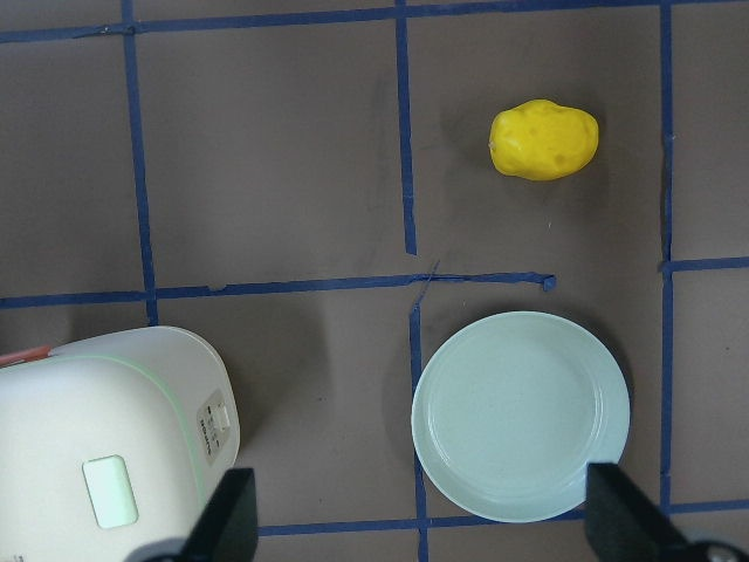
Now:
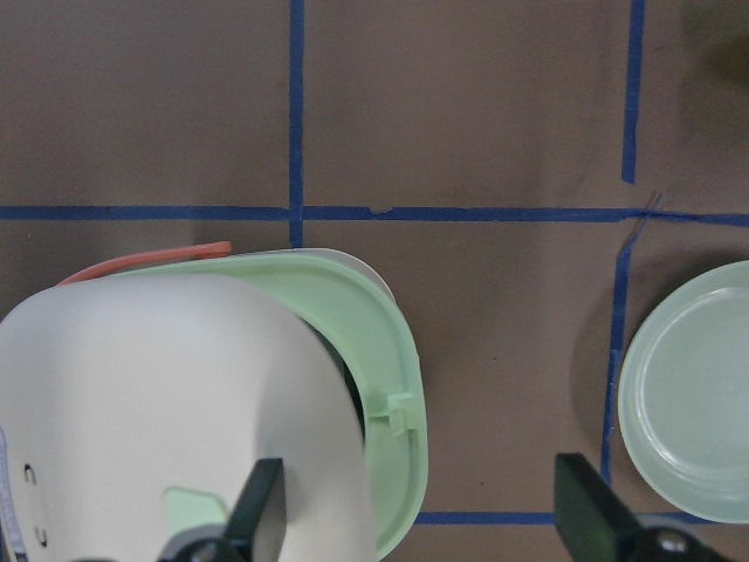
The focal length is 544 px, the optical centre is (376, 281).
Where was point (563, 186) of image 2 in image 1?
[360, 260]
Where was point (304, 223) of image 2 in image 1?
[158, 301]
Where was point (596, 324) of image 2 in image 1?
[397, 367]
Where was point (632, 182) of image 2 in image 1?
[415, 253]
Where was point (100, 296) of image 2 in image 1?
out of view
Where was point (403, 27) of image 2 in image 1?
[221, 146]
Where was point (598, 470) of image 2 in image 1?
[414, 484]
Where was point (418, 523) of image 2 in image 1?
[271, 535]
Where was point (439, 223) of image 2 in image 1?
[264, 295]
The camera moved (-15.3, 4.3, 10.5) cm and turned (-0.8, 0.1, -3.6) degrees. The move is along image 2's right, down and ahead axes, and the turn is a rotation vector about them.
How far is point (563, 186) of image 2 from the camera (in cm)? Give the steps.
Match in image 1: (360, 260)
Lens distortion: small
Without the rotation = (360, 260) rotated by (0.8, -0.1, 3.6) degrees = (361, 251)
Disparity in x = 361 - 563 = -202 px
Pixels from centre = 361 - 376 = -15 px
Depth = (focal length × move right - pixels from centre × move ahead) / disparity = (544 × (-15.3) - (-15) × 10.5) / (-202) = (-8323.2 - (-157.5)) / (-202) = -8165.7 / (-202) = 40.4 cm
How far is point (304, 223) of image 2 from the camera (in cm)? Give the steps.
Match in image 1: (158, 301)
Lens distortion: small
Without the rotation = (158, 301) rotated by (0.8, -0.1, 3.6) degrees = (156, 280)
Disparity in x = 156 - 304 = -148 px
Pixels from centre = 156 - 376 = -220 px
Depth = (focal length × move right - pixels from centre × move ahead) / disparity = (544 × (-15.3) - (-220) × 10.5) / (-148) = (-8323.2 - (-2310)) / (-148) = -6013.2 / (-148) = 40.6 cm
